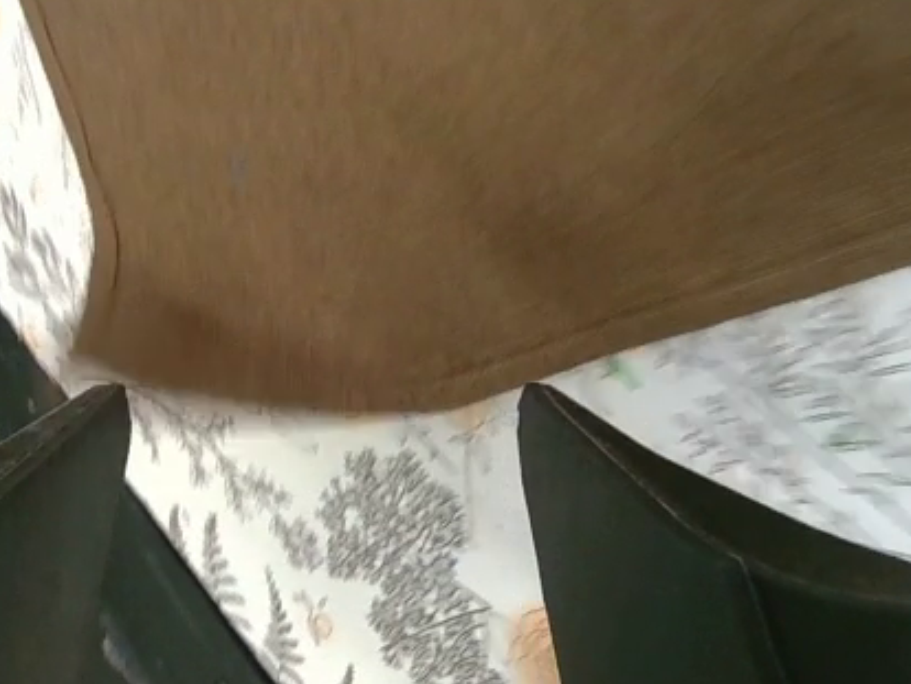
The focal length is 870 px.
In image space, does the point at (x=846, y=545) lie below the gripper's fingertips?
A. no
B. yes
B

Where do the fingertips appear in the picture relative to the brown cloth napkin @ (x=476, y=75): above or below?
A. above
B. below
B

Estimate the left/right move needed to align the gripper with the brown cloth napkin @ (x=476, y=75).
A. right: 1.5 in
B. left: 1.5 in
A

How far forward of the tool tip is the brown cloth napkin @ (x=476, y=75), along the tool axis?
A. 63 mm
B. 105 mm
B

